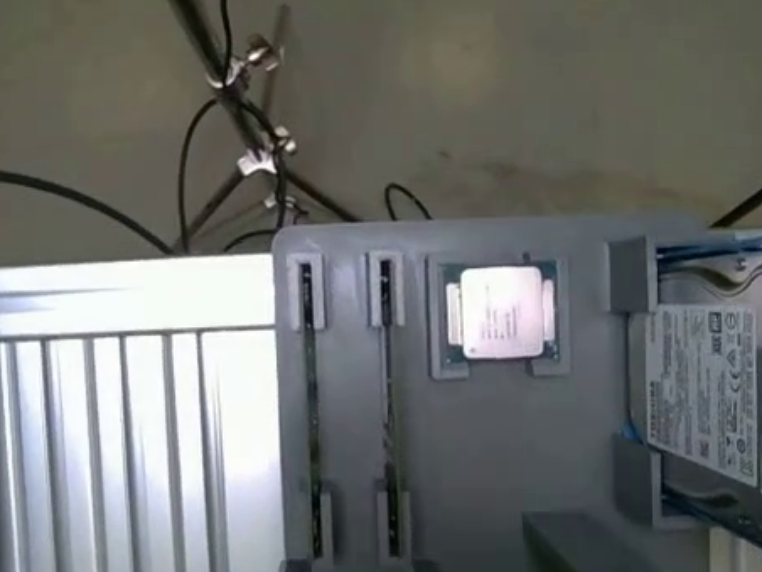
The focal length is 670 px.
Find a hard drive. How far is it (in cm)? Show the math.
Pixel: (737, 407)
Edge pixels: (737, 253), (737, 532)
Apparent size = 532 − 253 = 279 px
Real size ≈ 10.1 cm
Depth = focal length × real size ÷ apparent size = 670 × 10.1 ÷ 279 = 24.3 cm
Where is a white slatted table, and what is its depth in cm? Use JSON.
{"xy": [139, 458], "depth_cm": 33.2}
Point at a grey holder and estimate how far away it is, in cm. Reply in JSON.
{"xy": [476, 474], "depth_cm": 32.1}
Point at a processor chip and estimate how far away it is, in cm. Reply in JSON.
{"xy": [501, 318], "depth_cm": 30.6}
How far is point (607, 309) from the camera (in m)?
0.32
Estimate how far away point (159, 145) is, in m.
1.16
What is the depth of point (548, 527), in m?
0.30
